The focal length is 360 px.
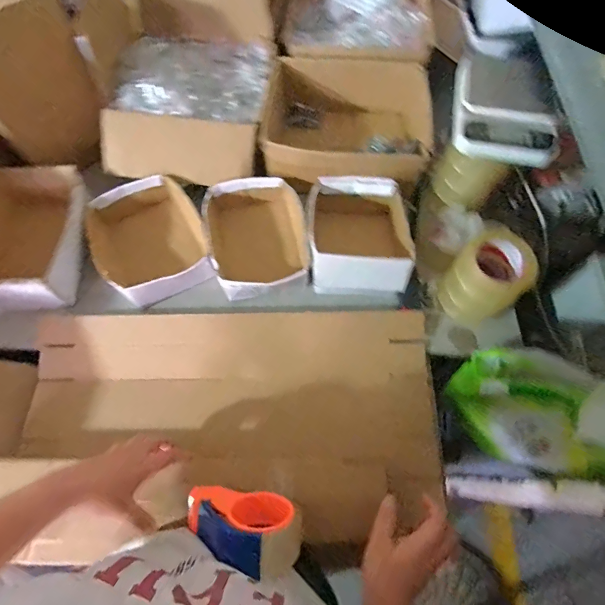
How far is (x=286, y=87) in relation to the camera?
0.807 m

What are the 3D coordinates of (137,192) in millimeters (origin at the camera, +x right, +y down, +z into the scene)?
(-330, -220, 726)

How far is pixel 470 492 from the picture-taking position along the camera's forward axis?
0.771m

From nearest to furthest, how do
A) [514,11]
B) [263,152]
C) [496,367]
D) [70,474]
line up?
[70,474] → [496,367] → [263,152] → [514,11]

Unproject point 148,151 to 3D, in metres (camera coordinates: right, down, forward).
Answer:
(-0.335, -0.328, 0.790)

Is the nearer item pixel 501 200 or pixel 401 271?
pixel 401 271

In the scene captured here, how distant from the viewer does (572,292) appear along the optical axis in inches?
27.75

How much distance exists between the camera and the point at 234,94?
0.777 m

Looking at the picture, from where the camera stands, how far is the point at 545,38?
1.832 ft

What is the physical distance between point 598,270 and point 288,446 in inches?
24.90

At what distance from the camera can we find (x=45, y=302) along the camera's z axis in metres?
0.640

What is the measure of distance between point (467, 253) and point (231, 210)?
0.468 meters

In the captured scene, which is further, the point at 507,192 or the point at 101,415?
the point at 507,192

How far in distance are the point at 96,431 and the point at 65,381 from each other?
10.7 centimetres

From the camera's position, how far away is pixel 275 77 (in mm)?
777

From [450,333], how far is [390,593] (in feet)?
1.366

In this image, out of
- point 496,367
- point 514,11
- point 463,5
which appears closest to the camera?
point 496,367

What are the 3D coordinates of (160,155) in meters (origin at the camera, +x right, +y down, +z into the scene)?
(-0.314, -0.327, 0.806)

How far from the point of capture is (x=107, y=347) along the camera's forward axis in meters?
0.617

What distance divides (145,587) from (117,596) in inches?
0.77

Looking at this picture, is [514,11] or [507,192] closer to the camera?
[507,192]

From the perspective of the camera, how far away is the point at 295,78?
2.618ft

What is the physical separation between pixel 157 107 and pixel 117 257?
30.6 centimetres
